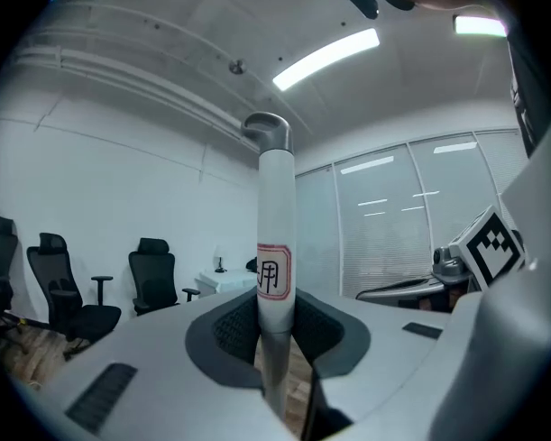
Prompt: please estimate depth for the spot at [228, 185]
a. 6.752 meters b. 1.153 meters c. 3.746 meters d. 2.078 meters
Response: d. 2.078 meters

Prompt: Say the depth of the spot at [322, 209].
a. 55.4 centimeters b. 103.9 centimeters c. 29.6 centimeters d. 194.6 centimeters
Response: d. 194.6 centimeters

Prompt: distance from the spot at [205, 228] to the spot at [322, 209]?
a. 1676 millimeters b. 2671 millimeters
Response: a. 1676 millimeters

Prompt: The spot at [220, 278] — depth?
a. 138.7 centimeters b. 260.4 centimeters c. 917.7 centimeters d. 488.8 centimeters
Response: a. 138.7 centimeters

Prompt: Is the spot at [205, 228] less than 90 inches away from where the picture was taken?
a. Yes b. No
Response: a. Yes

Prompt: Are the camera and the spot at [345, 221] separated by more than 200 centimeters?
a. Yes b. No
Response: b. No

